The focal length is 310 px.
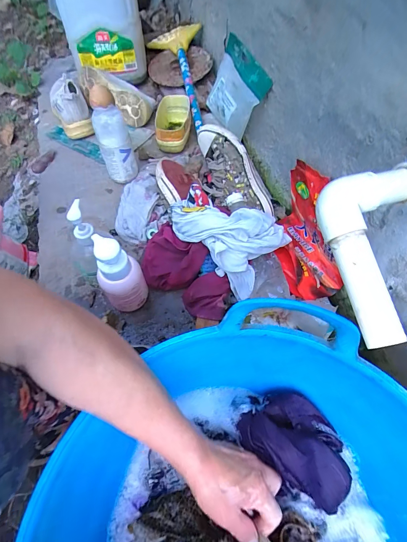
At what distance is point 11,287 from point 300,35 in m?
0.582

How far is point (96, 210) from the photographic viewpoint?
66.2 cm

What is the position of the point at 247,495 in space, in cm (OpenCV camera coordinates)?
(4.3, 21.6, 29.4)

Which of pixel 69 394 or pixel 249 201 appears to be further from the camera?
pixel 249 201

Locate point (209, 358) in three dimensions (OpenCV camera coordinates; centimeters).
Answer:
(0.7, 10.4, 36.5)

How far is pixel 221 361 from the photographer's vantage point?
373 millimetres

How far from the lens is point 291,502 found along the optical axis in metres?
0.362

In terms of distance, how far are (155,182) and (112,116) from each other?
0.144 m

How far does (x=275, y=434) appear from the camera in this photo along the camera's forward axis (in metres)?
0.351

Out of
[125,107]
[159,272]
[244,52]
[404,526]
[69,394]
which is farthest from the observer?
[125,107]

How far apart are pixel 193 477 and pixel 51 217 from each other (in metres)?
0.574

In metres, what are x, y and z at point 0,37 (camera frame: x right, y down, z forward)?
(-0.827, -0.950, 1.247)

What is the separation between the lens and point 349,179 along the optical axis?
231 mm

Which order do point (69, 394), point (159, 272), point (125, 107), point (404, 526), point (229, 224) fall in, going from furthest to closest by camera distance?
point (125, 107)
point (159, 272)
point (229, 224)
point (404, 526)
point (69, 394)

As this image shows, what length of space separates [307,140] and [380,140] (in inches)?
6.80

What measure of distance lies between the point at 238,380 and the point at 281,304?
0.534 ft

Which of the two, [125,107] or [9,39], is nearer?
[125,107]

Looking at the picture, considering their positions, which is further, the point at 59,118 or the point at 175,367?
the point at 59,118

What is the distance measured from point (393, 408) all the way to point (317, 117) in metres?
0.430

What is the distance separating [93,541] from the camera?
313 millimetres

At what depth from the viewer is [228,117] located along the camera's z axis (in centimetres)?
72.2

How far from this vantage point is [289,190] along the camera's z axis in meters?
0.635

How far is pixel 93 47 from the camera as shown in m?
0.789
